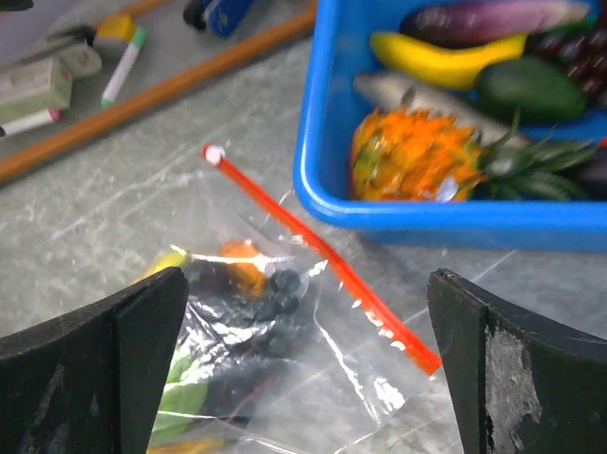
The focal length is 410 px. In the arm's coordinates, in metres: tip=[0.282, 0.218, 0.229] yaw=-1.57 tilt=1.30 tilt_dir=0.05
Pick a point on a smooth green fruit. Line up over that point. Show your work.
Smooth green fruit: at (522, 85)
Going straight down, the gripper lands at: (364, 356)
Gap right in the image ~ 0.152 m
Gap up in the image ~ 0.215 m
Image right, in the arm's axes = (cos(yaw), sin(yaw)) = (cos(-1.57), sin(-1.57)) = (0.001, -1.000)
Image up, in the arm's axes = (-sin(yaw), cos(yaw)) = (1.000, 0.001)
Move = gap right * image right + gap up * image up = 0.152 * (0.001, -1.000) + 0.215 * (1.000, 0.001) = (0.215, -0.152) m
Goal = tip + move = (0.282, 0.218) + (0.215, -0.152) = (0.497, 0.066) m
Distance to move = sqrt(0.215**2 + (-0.152)**2) = 0.263 m
Lined up to begin with (within 0.02 m)? 0.263 >= 0.02, so no
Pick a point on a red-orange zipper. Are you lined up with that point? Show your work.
Red-orange zipper: at (424, 356)
Going straight down, the gripper lands at: (364, 356)
Gap right in the image ~ 0.045 m
Gap up in the image ~ -0.014 m
Image right, in the arm's axes = (cos(yaw), sin(yaw)) = (cos(-1.57), sin(-1.57)) = (0.001, -1.000)
Image up, in the arm's axes = (-sin(yaw), cos(yaw)) = (1.000, 0.001)
Move = gap right * image right + gap up * image up = 0.045 * (0.001, -1.000) + (-0.014) * (1.000, 0.001) = (-0.014, -0.045) m
Goal = tip + move = (0.282, 0.218) + (-0.014, -0.045) = (0.268, 0.173) m
Distance to move = sqrt((-0.014)**2 + (-0.045)**2) = 0.047 m
Lined up (within 0.02 m)? 0.047 >= 0.02, so no
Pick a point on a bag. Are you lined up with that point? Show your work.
Bag: at (295, 374)
Going straight down, the gripper lands at: (364, 356)
Gap right in the image ~ -0.060 m
Gap up in the image ~ -0.014 m
Image right, in the arm's axes = (cos(yaw), sin(yaw)) = (cos(-1.57), sin(-1.57)) = (0.001, -1.000)
Image up, in the arm's axes = (-sin(yaw), cos(yaw)) = (1.000, 0.001)
Move = gap right * image right + gap up * image up = -0.060 * (0.001, -1.000) + (-0.014) * (1.000, 0.001) = (-0.014, 0.060) m
Goal = tip + move = (0.282, 0.218) + (-0.014, 0.060) = (0.268, 0.278) m
Distance to move = sqrt((-0.014)**2 + 0.060**2) = 0.062 m
Lined up (within 0.02 m)? 0.062 >= 0.02, so no
